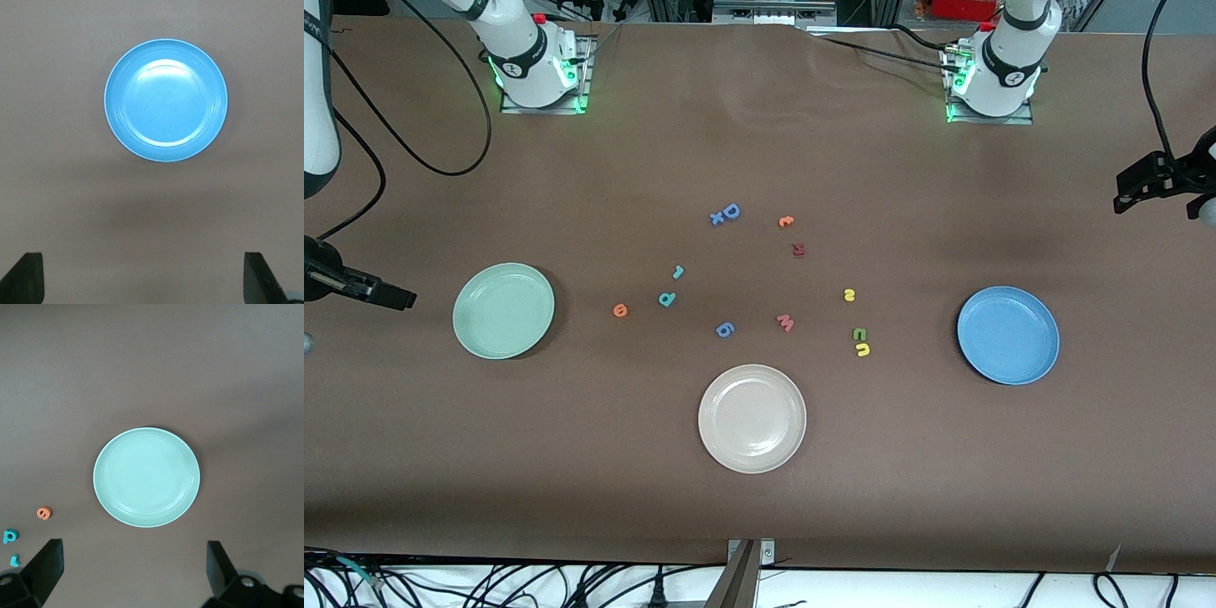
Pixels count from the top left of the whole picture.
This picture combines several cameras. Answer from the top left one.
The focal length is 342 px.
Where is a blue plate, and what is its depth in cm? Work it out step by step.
Position in the image: (165, 98)
Opposite edges: (104, 100), (228, 100)
Apparent size = 228 - 104 = 124 px
Physical size ~ 19.8 cm
Depth = focal length * physical size / apparent size = 342 * 19.8 / 124 = 54.6 cm
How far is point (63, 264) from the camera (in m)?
0.606
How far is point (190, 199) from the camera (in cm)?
59.3
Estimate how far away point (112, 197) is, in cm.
58.9
